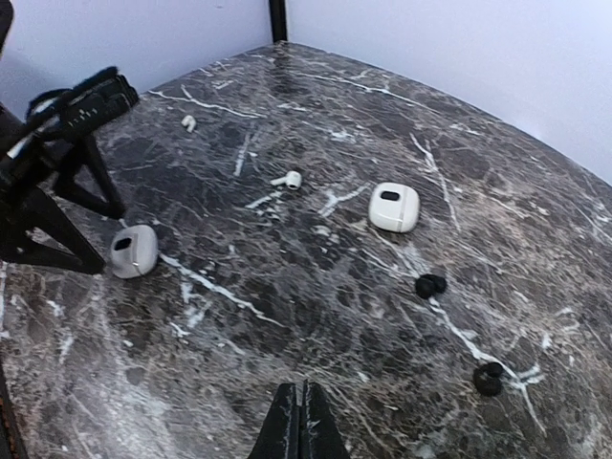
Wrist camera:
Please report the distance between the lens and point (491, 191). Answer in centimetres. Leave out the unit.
32.2

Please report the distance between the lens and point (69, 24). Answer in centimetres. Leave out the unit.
41.3

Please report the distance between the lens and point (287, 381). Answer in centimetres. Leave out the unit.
20.9

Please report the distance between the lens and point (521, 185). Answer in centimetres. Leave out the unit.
32.8

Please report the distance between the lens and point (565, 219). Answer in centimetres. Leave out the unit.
29.0

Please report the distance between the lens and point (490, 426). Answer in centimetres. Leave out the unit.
17.1

